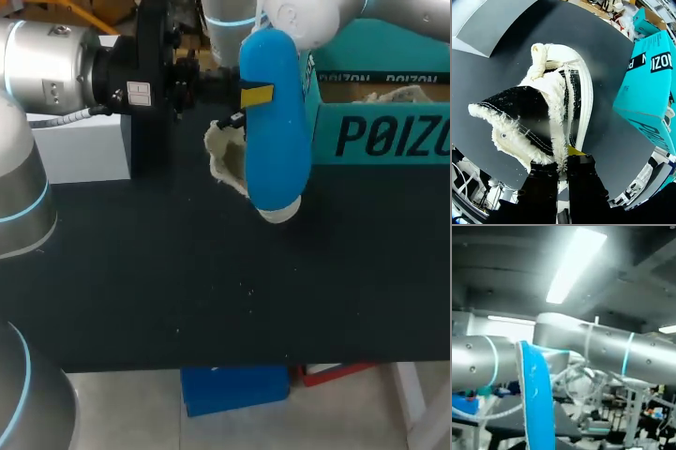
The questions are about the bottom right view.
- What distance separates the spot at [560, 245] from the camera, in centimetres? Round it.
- 250 cm or so.
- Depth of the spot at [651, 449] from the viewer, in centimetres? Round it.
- I'd say 187 cm.
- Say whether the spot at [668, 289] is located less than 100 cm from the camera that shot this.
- No
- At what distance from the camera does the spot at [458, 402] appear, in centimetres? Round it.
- I'd say 127 cm.
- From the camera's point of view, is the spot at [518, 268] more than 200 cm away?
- Yes
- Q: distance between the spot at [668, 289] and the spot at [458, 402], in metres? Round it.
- My estimate is 3.19 m.
